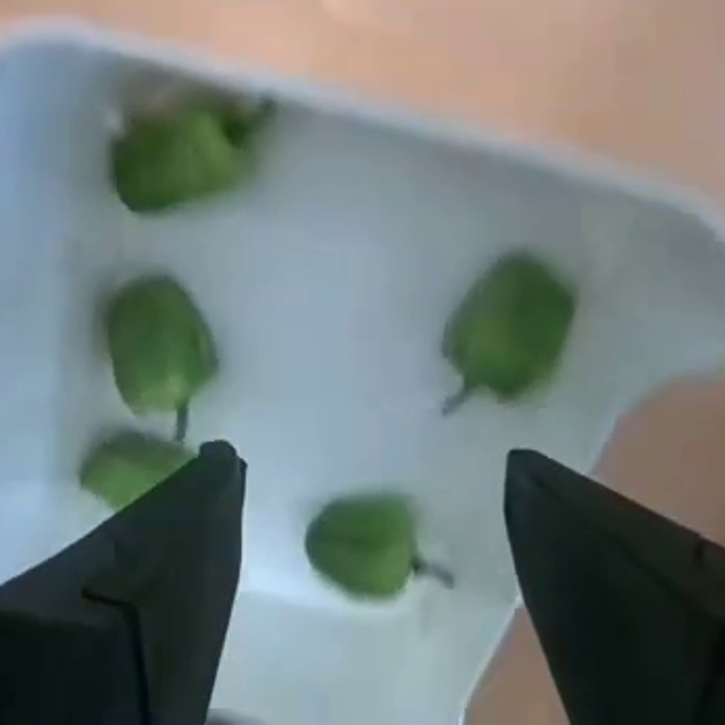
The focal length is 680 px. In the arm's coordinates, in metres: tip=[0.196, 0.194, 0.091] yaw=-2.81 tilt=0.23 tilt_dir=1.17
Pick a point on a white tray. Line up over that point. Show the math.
White tray: at (330, 259)
Going straight down, the gripper lands at: (410, 247)
Error right in the picture: about -0.023 m
Error up in the picture: about -0.006 m
Picture right, in the arm's axes = (cos(yaw), sin(yaw)) = (cos(-2.81), sin(-2.81)) = (-0.946, -0.326)
Picture up, in the arm's axes = (-sin(yaw), cos(yaw)) = (0.326, -0.946)
Move = error right * picture right + error up * picture up = -0.023 * (-0.946, -0.326) + (-0.006) * (0.326, -0.946) = (0.020, 0.013) m
Target = tip + move = (0.196, 0.194) + (0.020, 0.013) = (0.216, 0.207) m
Distance to move = sqrt(0.020^2 + 0.013^2) = 0.024 m
Lined up before the move (within 0.02 m)? 0.024 >= 0.02, so no
